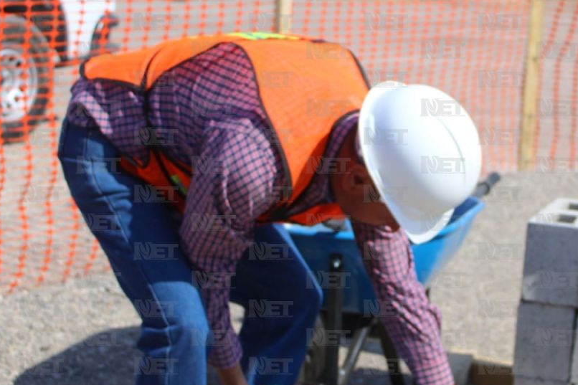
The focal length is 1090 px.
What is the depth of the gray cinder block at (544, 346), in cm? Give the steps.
Edge pixels: (548, 304), (540, 379)
True size ≈ 30.7 cm
Size in the image = √((548 − 540)² + (379 − 304)²) = 75 px
Distance from the camera = focal length × true size ÷ size in the image = 1090 × 30.7 ÷ 75 = 446.2 cm
